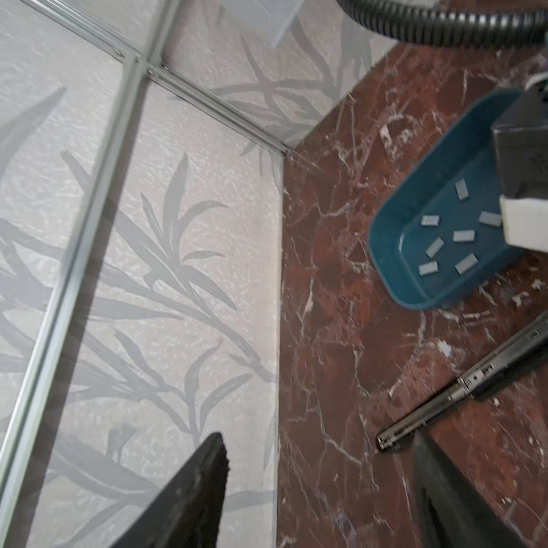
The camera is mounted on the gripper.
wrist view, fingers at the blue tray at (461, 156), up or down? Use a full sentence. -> For pointing at the blue tray, the required shift in the wrist image is up.
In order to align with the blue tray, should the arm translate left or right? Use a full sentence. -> With respect to the fingers, the blue tray is located on the right.
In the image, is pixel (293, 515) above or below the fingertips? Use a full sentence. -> Pixel (293, 515) appears below the fingertips in the image.
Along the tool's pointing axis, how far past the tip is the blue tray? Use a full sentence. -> The remaining forward travel before the fingers are even with the blue tray is 0.370 metres.
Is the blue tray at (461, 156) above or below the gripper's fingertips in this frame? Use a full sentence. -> The blue tray at (461, 156) appears above the gripper's fingertips in the frame.
